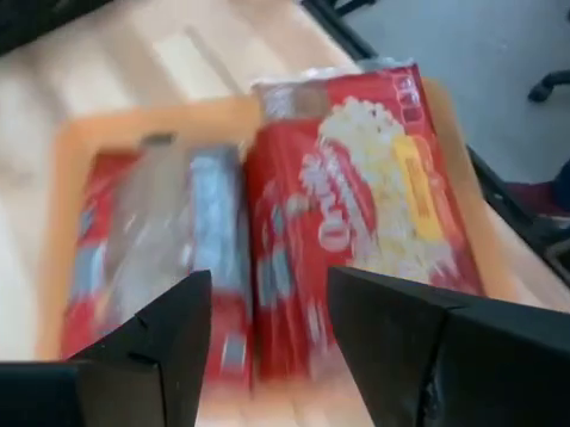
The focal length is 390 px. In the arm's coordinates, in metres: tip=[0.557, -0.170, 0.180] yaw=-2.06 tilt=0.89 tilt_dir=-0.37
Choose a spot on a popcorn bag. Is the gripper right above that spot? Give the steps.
Popcorn bag: at (353, 208)
Going straight down, the gripper lands at: (281, 357)
Offset right in the image ≈ 0.047 m
Offset up in the image ≈ 0.077 m
Image right, in the arm's axes = (cos(yaw), sin(yaw)) = (cos(-2.06), sin(-2.06)) = (-0.470, -0.883)
Image up, in the arm's axes = (-sin(yaw), cos(yaw)) = (0.883, -0.470)
Move = offset right × image right + offset up × image up = 0.047 × (-0.470, -0.883) + 0.077 × (0.883, -0.470) = (0.046, -0.078) m
New position = tip + move = (0.557, -0.170) + (0.046, -0.078) = (0.603, -0.248) m
Distance to move = √(0.046² + (-0.078)²) = 0.091 m
Lined up (within 0.02 m)? 0.091 ≥ 0.02, so no
